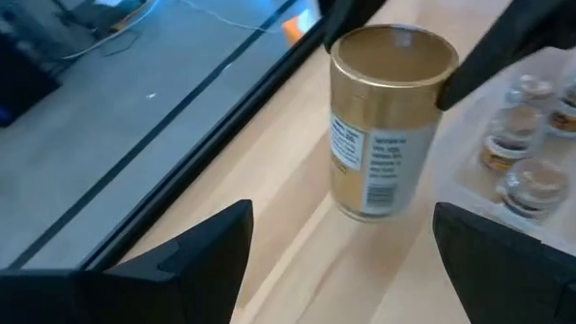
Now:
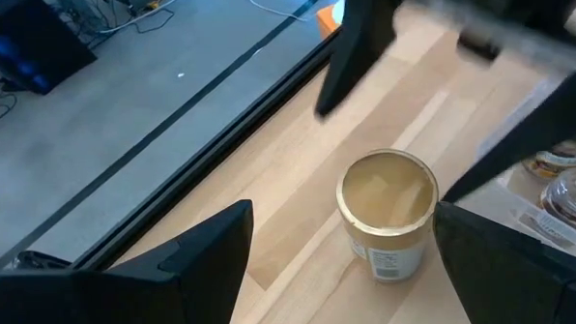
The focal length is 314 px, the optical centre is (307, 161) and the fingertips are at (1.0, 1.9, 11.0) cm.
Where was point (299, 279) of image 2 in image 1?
[276, 293]
